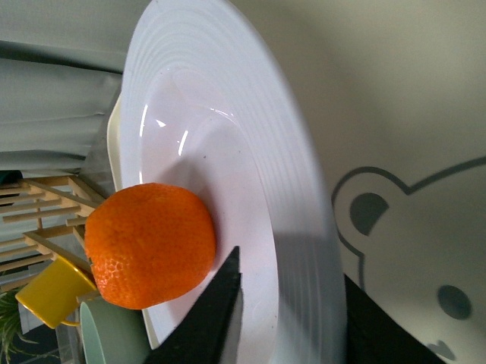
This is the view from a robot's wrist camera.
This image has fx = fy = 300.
> To center the gripper on the plate @ <211, 125>, go left or right?
left
> Distance of the orange from the gripper fingertips (centimetres)? Number only.
7.1
> Find the distance between the plate @ <211, 125> and the camera. I need it in centimetres. Number only.
16.9
> From what the wrist cam shows, up or down to be dead-on the plate @ <211, 125>?
up
